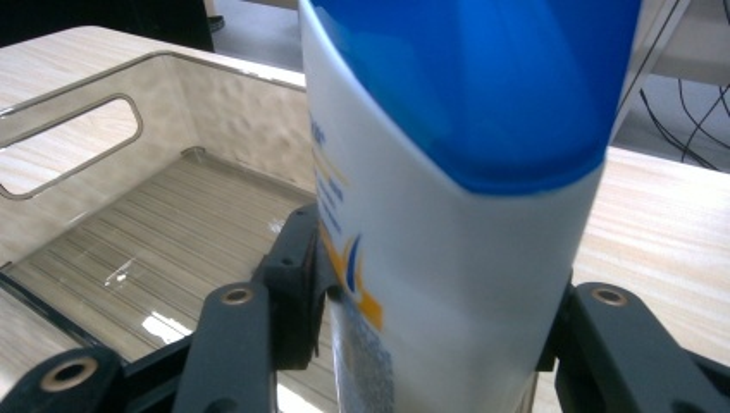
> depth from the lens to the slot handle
Approx. 11.6 inches
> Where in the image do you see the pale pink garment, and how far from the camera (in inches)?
I'd need a view that shows the pale pink garment, and this one doesn't.
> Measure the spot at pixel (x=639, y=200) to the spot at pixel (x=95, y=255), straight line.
Approx. 14.0 inches
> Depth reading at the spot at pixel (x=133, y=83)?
Approx. 9.2 inches
